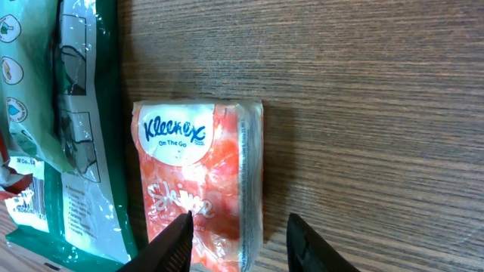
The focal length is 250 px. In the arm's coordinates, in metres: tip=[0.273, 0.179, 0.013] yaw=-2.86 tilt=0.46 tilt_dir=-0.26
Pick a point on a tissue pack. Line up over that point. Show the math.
Tissue pack: pixel (200, 174)
Going straight down, the gripper lands at: (239, 225)
Error right in the image ~ -0.015 m
Error up in the image ~ 0.020 m
Image right, in the arm's axes = (cos(yaw), sin(yaw)) = (cos(-2.86), sin(-2.86)) = (-0.961, -0.278)
Image up, in the arm's axes = (-sin(yaw), cos(yaw)) = (0.278, -0.961)
Move = error right * image right + error up * image up = -0.015 * (-0.961, -0.278) + 0.020 * (0.278, -0.961) = (0.020, -0.015) m
New position = tip + move = (0.273, 0.179) + (0.020, -0.015) = (0.293, 0.164) m
Length of the move = sqrt(0.020**2 + (-0.015)**2) = 0.025 m
Already lined up (within 0.02 m)? 0.025 >= 0.02, so no
